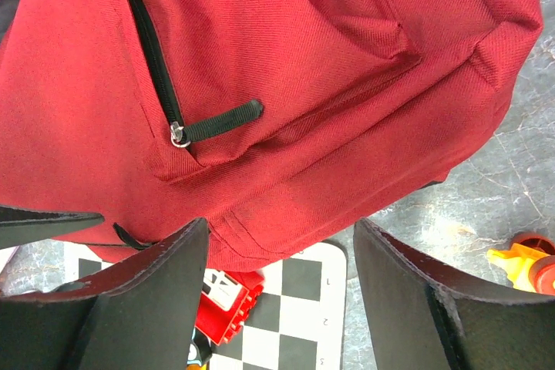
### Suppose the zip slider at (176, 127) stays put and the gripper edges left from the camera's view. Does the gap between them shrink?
yes

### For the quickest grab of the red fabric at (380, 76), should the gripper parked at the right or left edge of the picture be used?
right

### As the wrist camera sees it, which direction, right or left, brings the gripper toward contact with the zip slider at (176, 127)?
left

